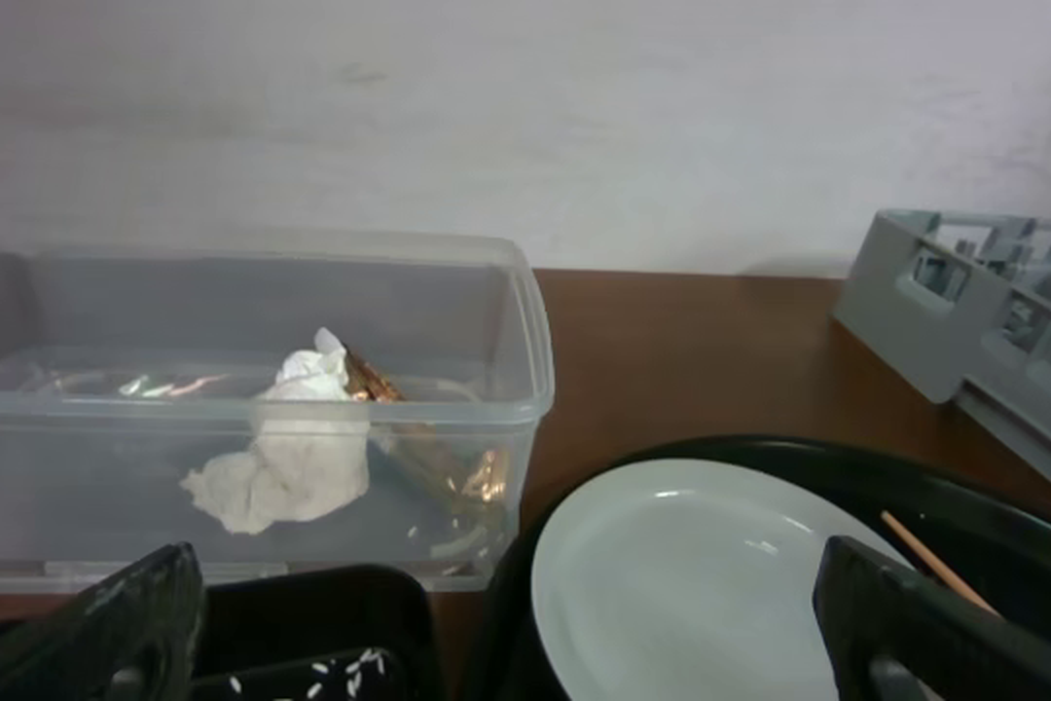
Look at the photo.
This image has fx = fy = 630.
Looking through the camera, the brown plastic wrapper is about 0.265m away.
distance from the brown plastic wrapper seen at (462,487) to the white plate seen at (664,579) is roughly 0.116m
